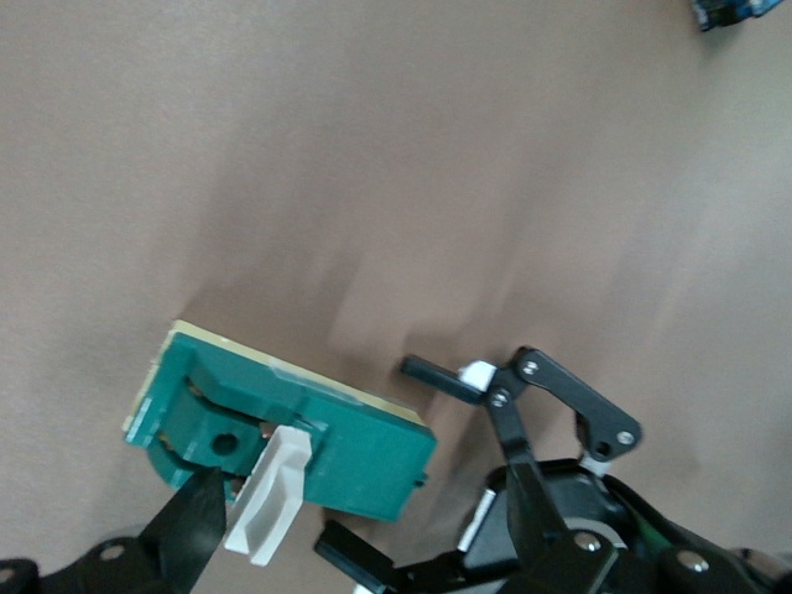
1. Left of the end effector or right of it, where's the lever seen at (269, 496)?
Left.
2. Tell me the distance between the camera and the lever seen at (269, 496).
About 0.144 meters.
